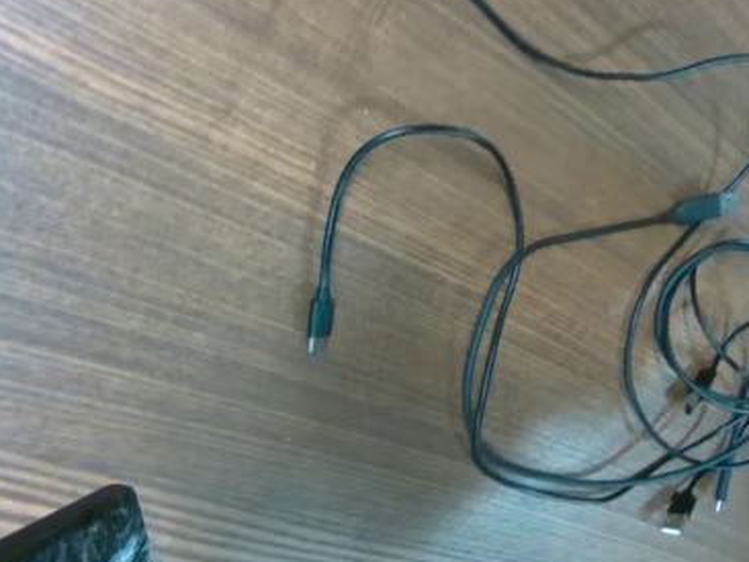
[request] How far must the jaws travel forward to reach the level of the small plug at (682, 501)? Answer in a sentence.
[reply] For the fingertips to be even with the small plug at (682, 501), the arm must advance 25.0 centimetres.
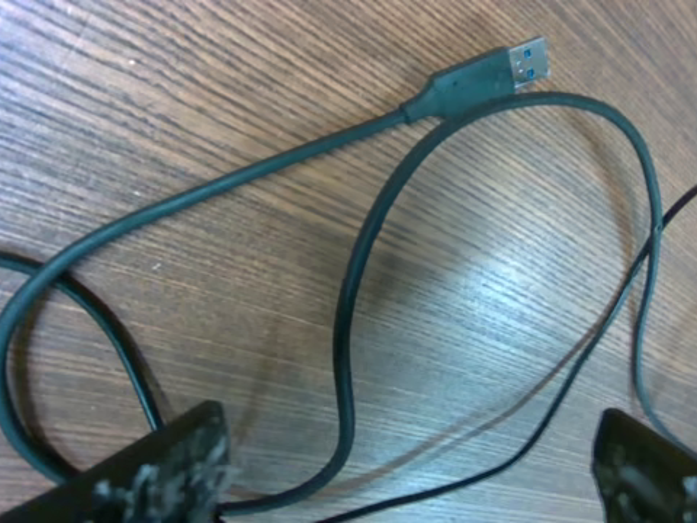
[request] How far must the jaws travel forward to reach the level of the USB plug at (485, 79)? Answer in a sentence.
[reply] For the fingertips to be even with the USB plug at (485, 79), the arm must advance 8.8 centimetres.
